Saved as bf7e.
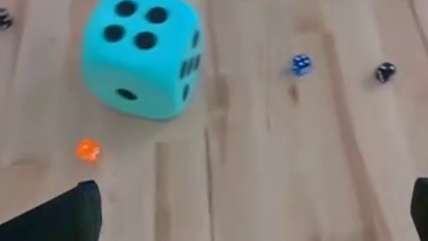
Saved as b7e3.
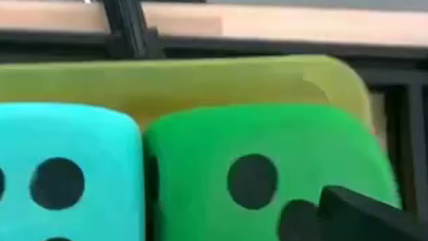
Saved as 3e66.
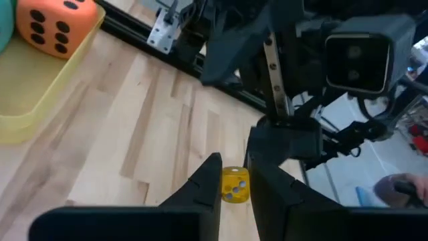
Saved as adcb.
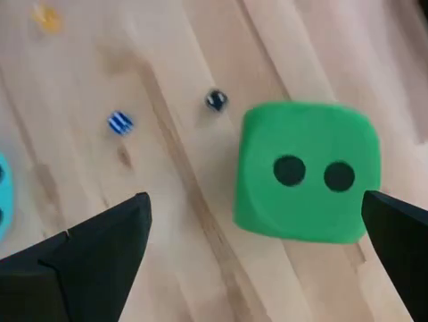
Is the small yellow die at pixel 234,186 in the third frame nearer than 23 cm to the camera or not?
yes
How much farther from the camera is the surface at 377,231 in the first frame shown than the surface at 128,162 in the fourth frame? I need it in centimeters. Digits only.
8.7
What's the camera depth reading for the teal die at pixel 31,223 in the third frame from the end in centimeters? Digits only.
13.3
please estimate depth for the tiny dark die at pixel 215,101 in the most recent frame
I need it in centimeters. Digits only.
22.6
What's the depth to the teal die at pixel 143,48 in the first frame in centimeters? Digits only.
31.8
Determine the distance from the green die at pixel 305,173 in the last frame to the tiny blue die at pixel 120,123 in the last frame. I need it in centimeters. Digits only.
14.9
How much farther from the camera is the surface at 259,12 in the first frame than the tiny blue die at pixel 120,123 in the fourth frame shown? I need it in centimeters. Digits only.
20.4
